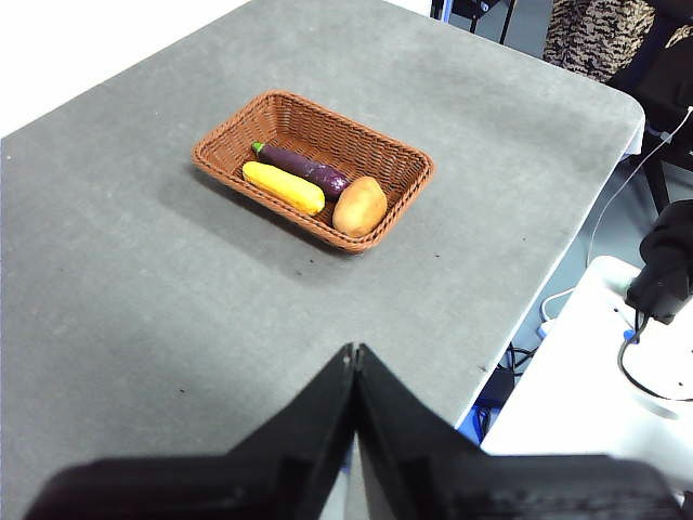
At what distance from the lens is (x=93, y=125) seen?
0.772m

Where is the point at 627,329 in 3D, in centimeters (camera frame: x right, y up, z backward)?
(32.1, -8.1, -58.2)

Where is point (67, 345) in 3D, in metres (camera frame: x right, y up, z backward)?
(-0.322, -0.095, -0.554)

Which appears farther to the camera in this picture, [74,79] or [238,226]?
[74,79]

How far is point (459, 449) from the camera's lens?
80 millimetres

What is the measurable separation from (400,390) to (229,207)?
614mm

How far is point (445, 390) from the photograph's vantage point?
53.4cm

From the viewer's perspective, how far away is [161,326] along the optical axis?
0.570m

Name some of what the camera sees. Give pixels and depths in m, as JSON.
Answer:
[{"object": "table", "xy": [161, 314], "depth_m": 0.579}, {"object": "basket", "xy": [314, 168], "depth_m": 0.649}]

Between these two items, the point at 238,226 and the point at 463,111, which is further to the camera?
the point at 463,111

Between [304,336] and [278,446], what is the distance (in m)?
0.491

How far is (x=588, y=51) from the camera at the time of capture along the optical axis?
65.58 inches

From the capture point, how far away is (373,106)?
81.4 centimetres

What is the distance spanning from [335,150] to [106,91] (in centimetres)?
41.2

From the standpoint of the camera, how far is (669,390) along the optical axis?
1.765ft

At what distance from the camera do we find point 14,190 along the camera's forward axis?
68.8 cm

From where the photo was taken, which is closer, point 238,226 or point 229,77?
point 238,226

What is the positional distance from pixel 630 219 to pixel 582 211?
3.737 ft
